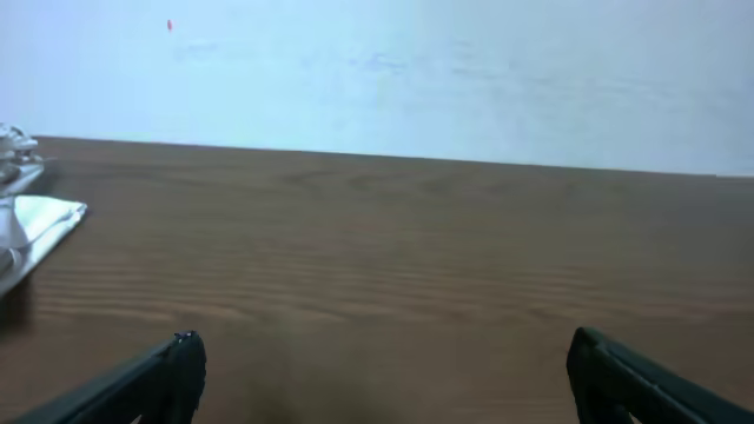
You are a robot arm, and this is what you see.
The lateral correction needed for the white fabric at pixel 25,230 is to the left.
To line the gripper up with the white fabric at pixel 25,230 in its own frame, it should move 13.0 inches to the left and 3.8 inches down.
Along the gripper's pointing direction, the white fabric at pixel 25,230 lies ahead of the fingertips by 9.4 inches.
